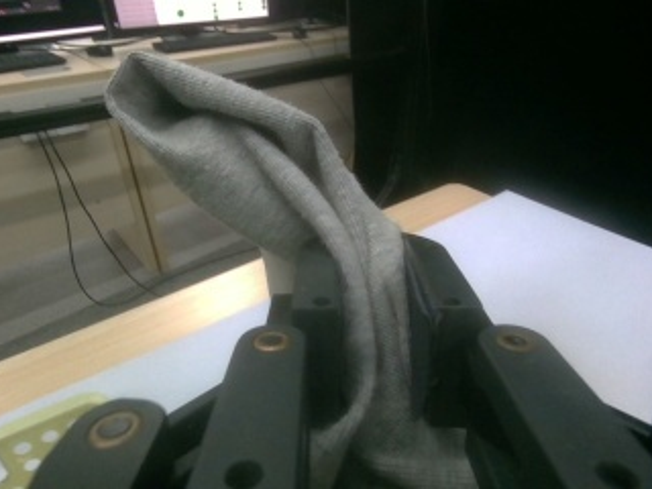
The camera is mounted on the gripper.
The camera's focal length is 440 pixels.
Q: I'm wondering how far the point at (x=504, y=294) is from the cloth at (x=302, y=204). Give it in inches. Tell me briefly.
A: Estimated: 17.6 in.
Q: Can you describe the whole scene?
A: A black gripper pinches a folded grey fabric item over a light wooden table with white sheets on it. Part of a green item with holes is visible at the lower left. In the background are a desk with screens and keyboards, some hanging cables and a dark area on the right.
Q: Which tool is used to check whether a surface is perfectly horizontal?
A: A spirit level
Q: I'd like to know which is nearer the camera: the cloth at (x=302, y=204) or the point at (x=43, y=88). Tell me briefly.
A: The cloth at (x=302, y=204) is closer to the camera.
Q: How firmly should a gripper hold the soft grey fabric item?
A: Gently but securely, without snagging it
Q: Going by depth from the camera, is the point at (x=593, y=302) the nearer one relative to the point at (x=31, y=441)?
A: no
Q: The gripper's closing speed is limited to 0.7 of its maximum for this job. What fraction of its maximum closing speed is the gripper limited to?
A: The gripper is limited to 0.7 of its maximum closing speed.
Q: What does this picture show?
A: A dark robotic gripper is holding a piece of grey fabric above a table.
